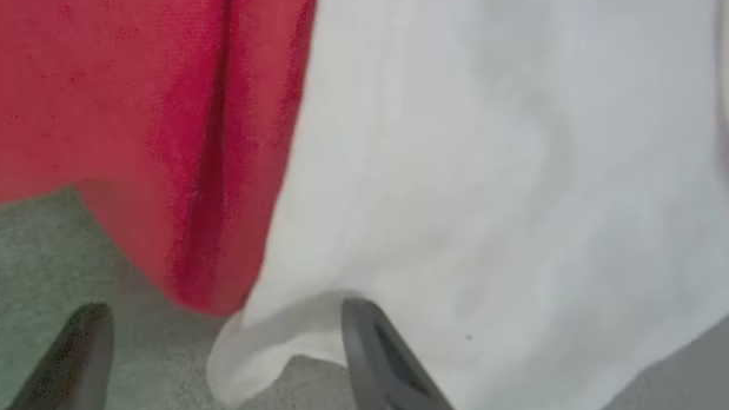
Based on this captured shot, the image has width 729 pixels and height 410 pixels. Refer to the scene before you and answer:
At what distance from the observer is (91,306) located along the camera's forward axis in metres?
0.09

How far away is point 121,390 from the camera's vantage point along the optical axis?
11.0cm

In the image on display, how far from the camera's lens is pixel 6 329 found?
9.7 centimetres

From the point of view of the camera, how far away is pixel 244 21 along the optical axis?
8.8 cm

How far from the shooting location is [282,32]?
88mm

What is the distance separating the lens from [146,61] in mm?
82

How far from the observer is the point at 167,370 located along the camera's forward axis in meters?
0.12

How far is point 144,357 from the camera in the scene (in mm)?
112

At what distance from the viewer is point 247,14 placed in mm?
87
